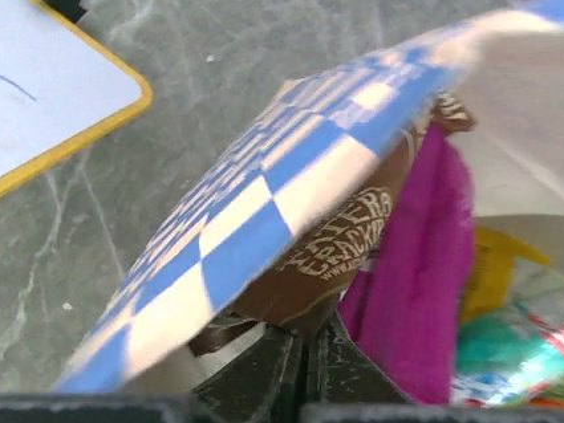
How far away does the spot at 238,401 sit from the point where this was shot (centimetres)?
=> 7.6 centimetres.
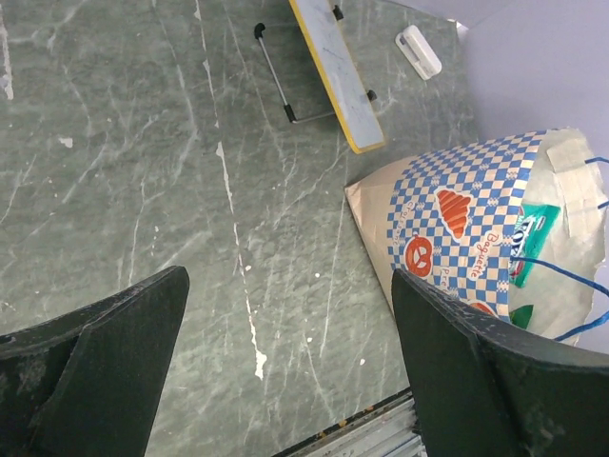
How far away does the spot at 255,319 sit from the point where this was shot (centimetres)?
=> 50.5 centimetres.
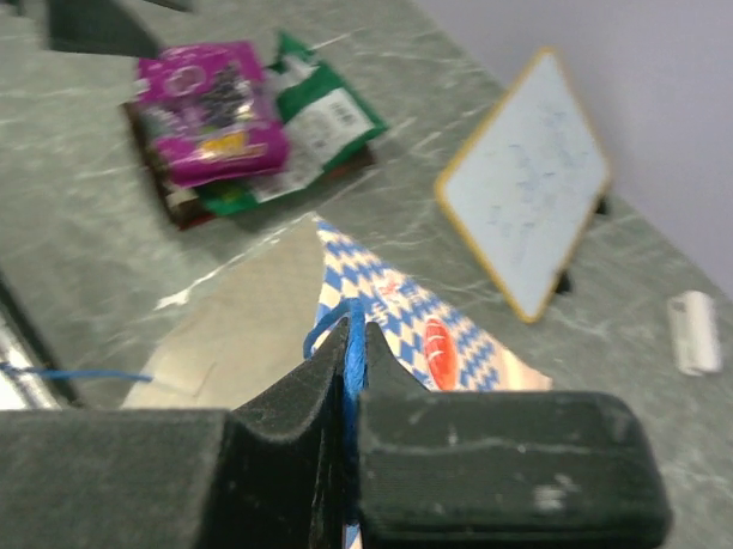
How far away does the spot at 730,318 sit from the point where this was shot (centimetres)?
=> 62.9 centimetres.
